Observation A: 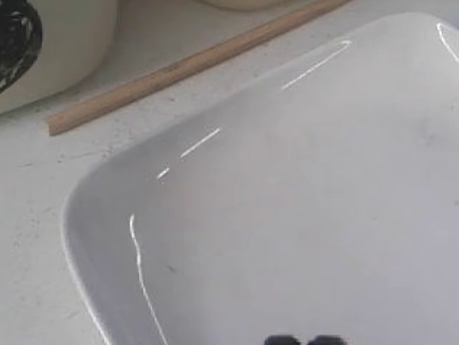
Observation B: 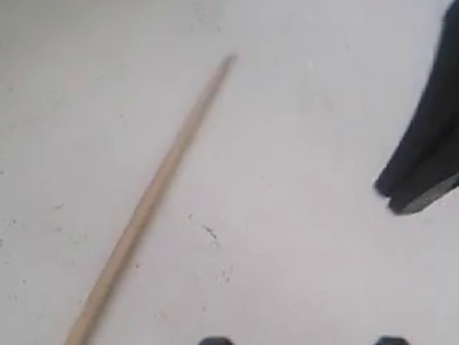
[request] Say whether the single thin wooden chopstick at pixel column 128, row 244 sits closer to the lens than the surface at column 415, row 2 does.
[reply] yes
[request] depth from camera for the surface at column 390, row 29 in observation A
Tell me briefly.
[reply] Looks like 16.0 inches.
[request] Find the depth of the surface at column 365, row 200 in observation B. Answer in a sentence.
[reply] Its depth is about 16.1 inches.
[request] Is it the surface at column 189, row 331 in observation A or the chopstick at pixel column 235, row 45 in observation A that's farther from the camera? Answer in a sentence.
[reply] That's the chopstick at pixel column 235, row 45 in observation A.
